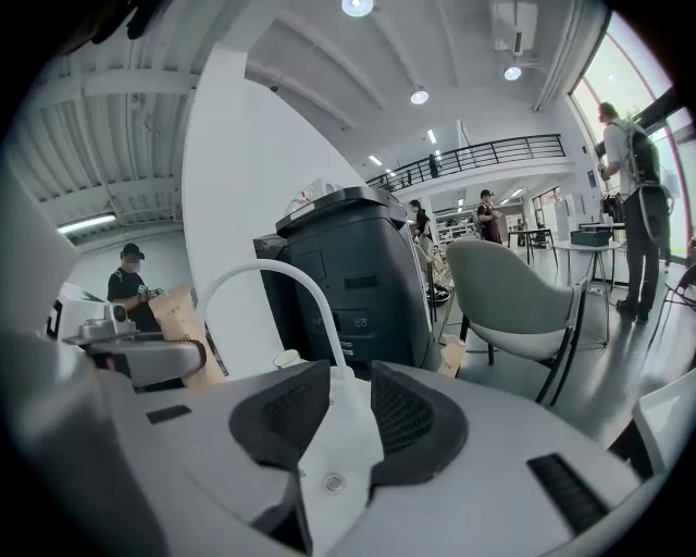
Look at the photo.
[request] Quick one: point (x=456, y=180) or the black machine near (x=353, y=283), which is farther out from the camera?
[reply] point (x=456, y=180)
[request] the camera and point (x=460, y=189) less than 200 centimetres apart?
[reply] nope
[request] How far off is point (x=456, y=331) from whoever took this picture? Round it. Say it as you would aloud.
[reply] one hundred twenty-four centimetres
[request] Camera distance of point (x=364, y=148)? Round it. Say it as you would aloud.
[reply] four hundred ninety-four centimetres
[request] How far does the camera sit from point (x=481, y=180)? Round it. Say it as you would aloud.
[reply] three hundred fifty-nine centimetres
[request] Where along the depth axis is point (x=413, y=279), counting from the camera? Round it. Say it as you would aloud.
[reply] sixty-six centimetres
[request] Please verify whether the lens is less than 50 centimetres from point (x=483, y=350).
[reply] nope
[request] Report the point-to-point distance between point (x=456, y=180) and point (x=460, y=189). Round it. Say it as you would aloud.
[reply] thirty-five centimetres
